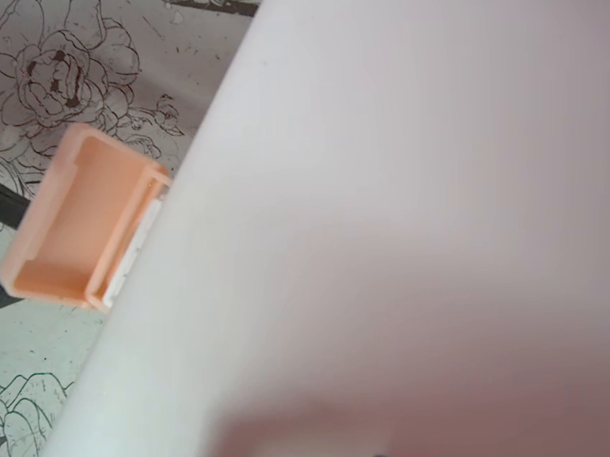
1. I want to know how far point (549,178) is from the camera. Report lengths in mm. Leave out the unit.
101
2. Using depth, how far is point (525,389) from point (404,180)? Report lengths in mm. Leave out the unit.
45
3. Point (525,389) — depth? Report lengths in mm. Leave out the unit.
99
4. Is distance camera to point (492,94) smaller than 200 millimeters? Write 1 for yes and 0 for no.
1
5. Could you estimate how far point (404,180) is from the camera? Report lengths in mm. Leave out the unit.
103
